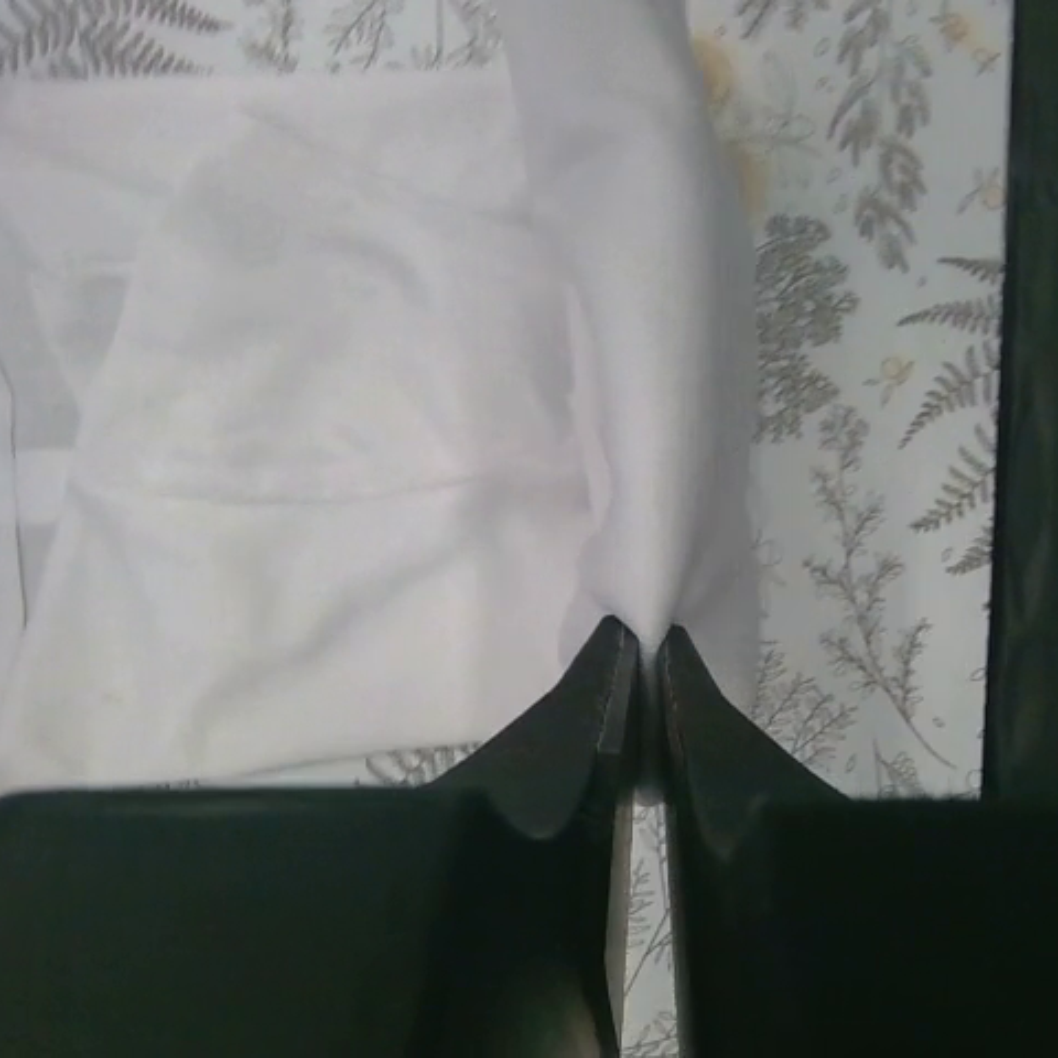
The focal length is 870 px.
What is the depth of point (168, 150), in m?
0.295
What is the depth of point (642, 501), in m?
0.144
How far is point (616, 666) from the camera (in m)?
0.121
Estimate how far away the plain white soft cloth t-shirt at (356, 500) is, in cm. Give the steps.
Physical size ≈ 23.4 cm
Edge pixels: (294, 78), (393, 748)
Size in the image = √((393 - 294)² + (748 - 78)²) = 677 px
Depth = focal length · physical size / size in the image = 870 · 23.4 / 677 = 30.1 cm
